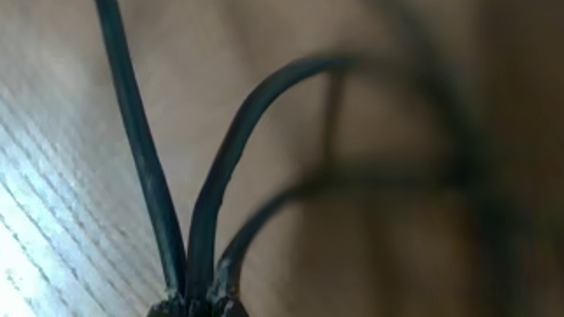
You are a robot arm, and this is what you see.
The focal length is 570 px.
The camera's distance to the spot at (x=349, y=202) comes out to 17.8 cm.
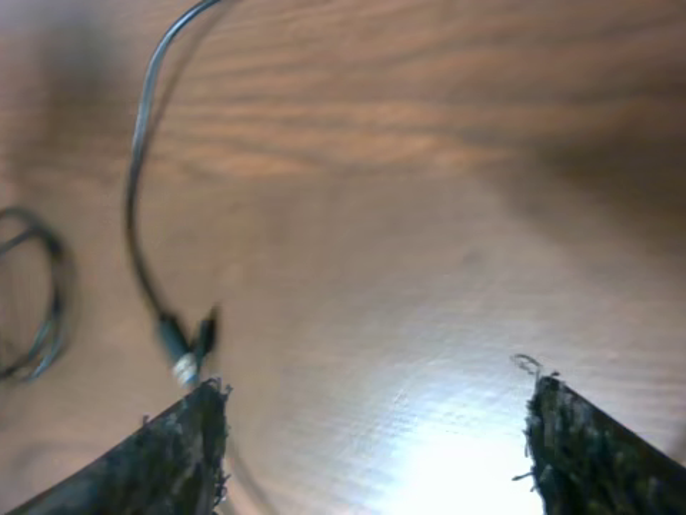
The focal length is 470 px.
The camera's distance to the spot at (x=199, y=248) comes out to 28.2 cm.
